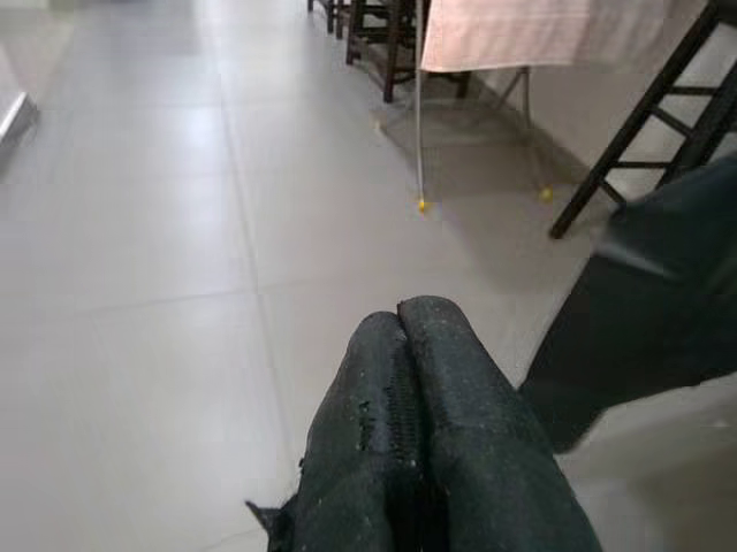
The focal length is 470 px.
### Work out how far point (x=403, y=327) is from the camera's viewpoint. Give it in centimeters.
approx. 8.4 centimeters

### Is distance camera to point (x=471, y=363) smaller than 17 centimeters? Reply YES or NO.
YES

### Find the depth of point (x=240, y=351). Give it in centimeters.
approx. 93.6 centimeters

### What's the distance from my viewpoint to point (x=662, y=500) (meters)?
approx. 0.795 meters

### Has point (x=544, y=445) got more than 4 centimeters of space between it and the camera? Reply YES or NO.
YES

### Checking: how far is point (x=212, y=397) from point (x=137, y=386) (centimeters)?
approx. 13.7 centimeters

